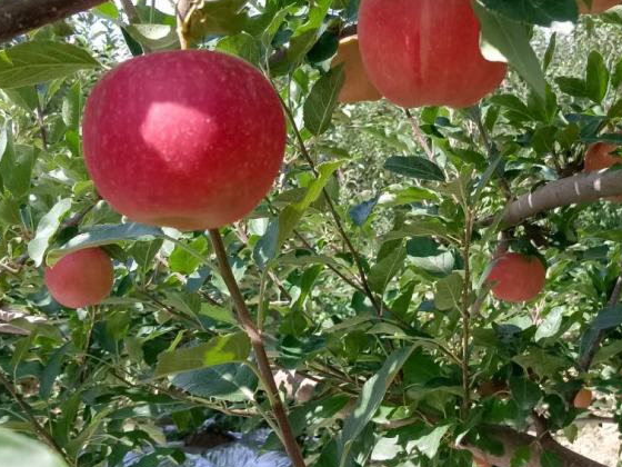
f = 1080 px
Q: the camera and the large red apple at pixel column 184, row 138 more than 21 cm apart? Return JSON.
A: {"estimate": true}
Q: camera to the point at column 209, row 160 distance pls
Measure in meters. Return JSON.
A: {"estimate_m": 0.474}
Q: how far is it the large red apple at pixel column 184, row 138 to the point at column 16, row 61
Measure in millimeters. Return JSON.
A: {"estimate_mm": 90}
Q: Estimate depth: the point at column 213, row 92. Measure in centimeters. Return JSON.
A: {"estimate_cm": 47.0}
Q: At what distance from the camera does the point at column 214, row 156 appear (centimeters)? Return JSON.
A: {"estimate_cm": 47.5}
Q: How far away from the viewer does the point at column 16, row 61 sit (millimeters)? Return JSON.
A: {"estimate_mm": 490}
